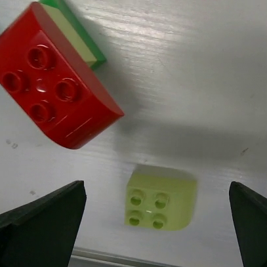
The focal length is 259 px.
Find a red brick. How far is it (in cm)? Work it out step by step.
Position in the image: (49, 75)
Endpoints: (18, 104), (80, 57)
Apparent size = sqrt((80 - 18)^2 + (104 - 57)^2) = 78 px
Actual size: about 3.5 cm
Distance from the camera = focal length * actual size / apparent size = 259 * 3.5 / 78 = 11.6 cm
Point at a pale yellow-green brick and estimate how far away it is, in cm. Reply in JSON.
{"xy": [161, 207], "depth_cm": 16.9}
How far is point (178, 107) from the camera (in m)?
0.165
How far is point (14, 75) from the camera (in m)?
0.106
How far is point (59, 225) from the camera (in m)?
0.115
